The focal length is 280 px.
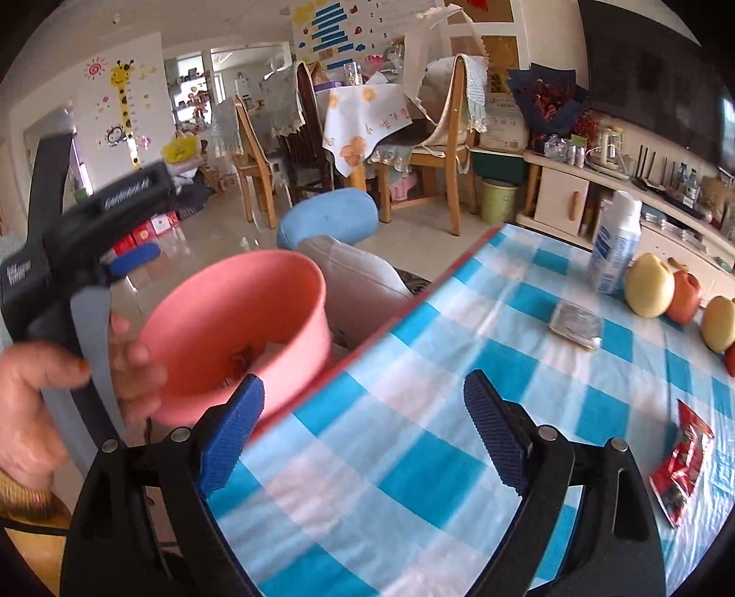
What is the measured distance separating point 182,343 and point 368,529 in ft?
0.946

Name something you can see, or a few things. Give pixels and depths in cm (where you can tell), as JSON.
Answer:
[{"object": "red wrapper", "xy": [685, 464]}, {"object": "spray can", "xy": [615, 244]}, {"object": "silvery packet", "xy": [576, 324], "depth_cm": 23.0}]

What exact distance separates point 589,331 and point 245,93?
5.480 meters

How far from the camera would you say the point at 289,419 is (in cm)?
20.1

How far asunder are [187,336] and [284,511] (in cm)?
24.6

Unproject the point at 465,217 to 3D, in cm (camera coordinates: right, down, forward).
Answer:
(59.7, -48.5, 152.9)

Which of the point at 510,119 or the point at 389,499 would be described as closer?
the point at 389,499

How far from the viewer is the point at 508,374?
21.5cm

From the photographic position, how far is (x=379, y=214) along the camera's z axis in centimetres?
160.1

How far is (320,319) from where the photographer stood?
0.234m

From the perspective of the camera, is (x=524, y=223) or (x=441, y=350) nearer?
(x=441, y=350)

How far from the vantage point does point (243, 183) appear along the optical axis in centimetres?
175.5

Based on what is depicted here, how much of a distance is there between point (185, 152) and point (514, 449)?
3305mm

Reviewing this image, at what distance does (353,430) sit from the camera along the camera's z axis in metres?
0.195

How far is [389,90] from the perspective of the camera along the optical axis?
1.031 m

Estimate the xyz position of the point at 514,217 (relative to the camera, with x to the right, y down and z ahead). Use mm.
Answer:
(828, -451, 1342)

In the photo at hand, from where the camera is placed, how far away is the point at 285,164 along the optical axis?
149.1 centimetres

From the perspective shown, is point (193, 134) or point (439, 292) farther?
point (193, 134)
